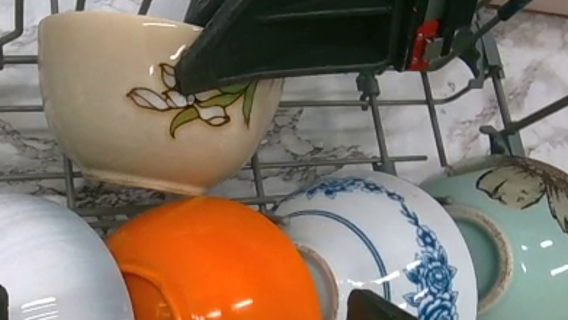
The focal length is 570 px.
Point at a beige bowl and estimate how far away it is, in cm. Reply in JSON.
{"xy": [131, 131], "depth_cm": 22.8}
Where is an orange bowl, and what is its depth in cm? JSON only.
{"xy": [221, 288], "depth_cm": 21.9}
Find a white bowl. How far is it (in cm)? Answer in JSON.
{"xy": [366, 230], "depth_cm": 24.2}
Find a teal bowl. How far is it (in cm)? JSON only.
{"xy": [541, 237], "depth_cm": 25.7}
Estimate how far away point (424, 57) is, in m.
0.21
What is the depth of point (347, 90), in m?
0.41
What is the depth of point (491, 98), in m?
0.45
